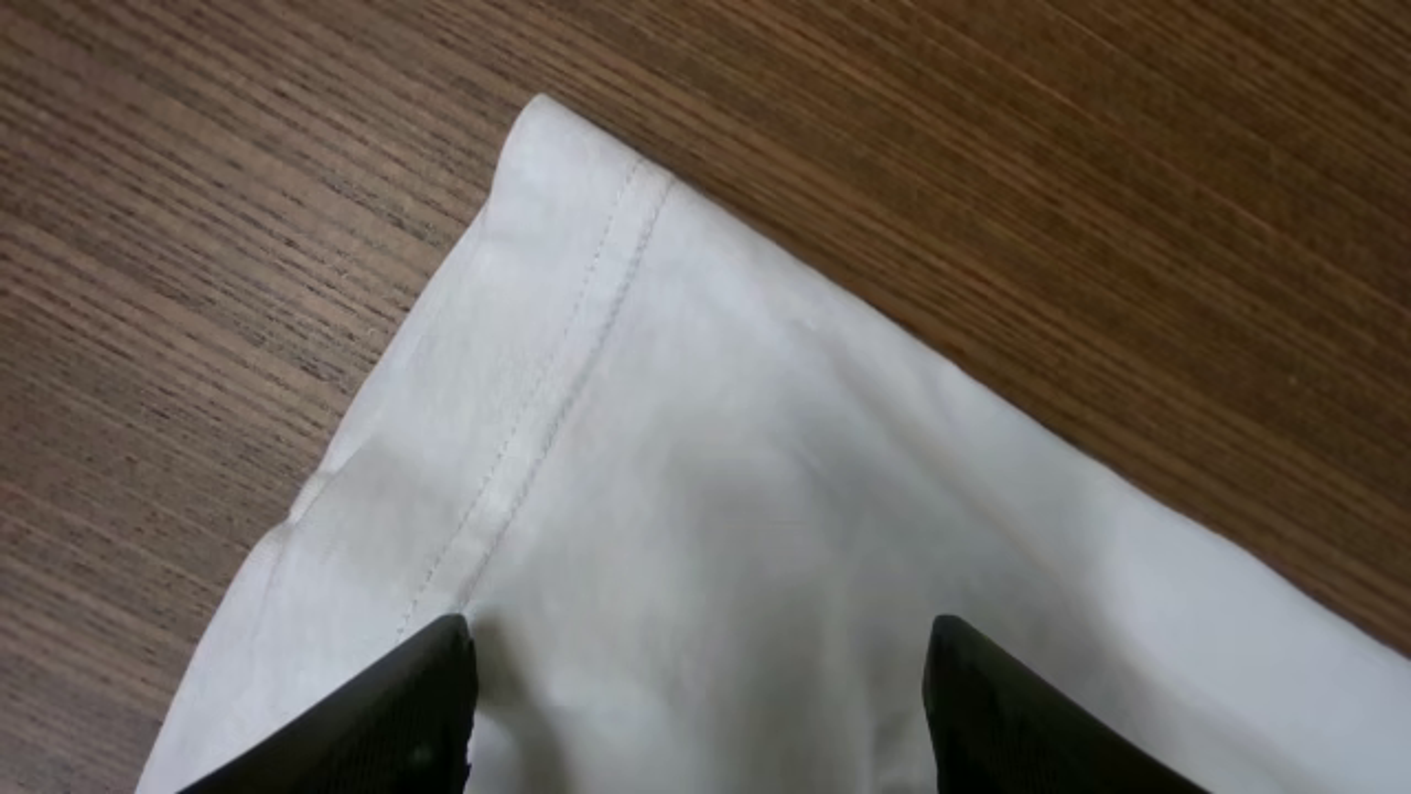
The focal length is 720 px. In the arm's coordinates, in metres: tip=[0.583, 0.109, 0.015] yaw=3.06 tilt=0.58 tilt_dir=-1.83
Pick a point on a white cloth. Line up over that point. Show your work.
White cloth: pixel (664, 466)
Where the gripper would land: (687, 625)
Error right in the picture ≈ -0.004 m
Error up in the picture ≈ 0.025 m
Picture right, in the arm's axes = (cos(yaw), sin(yaw)) = (cos(3.06), sin(3.06)) = (-0.997, 0.082)
Picture up, in the arm's axes = (-sin(yaw), cos(yaw)) = (-0.082, -0.997)
Move = error right × picture right + error up × picture up = -0.004 × (-0.997, 0.082) + 0.025 × (-0.082, -0.997) = (0.002, -0.025) m
Target = tip + move = (0.583, 0.109) + (0.002, -0.025) = (0.585, 0.084) m
Length of the move = √(0.002² + (-0.025)²) = 0.025 m
Lined up before the move (within 0.02 m)? 0.025 ≥ 0.02, so no
